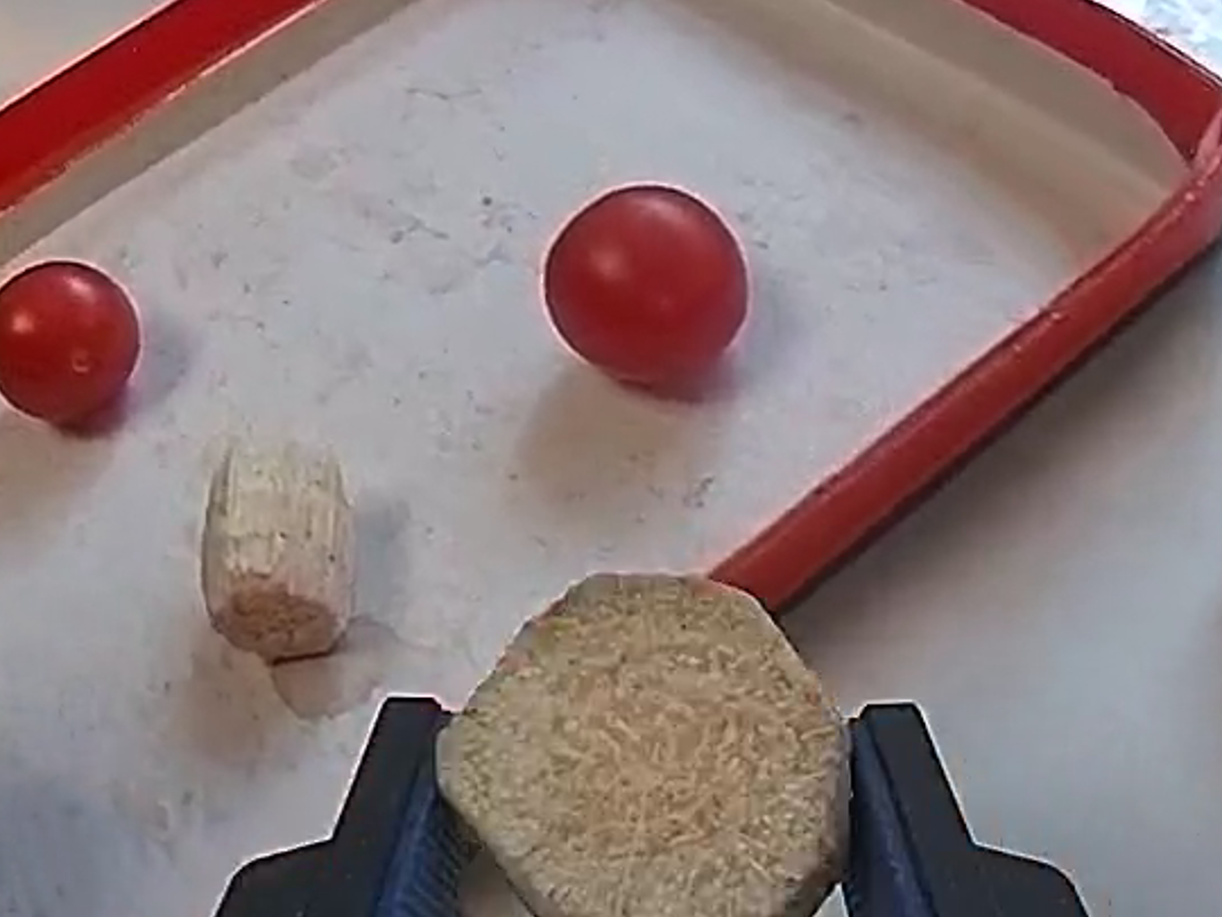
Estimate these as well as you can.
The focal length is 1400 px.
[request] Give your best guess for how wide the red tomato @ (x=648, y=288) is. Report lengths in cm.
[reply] 3.2 cm.
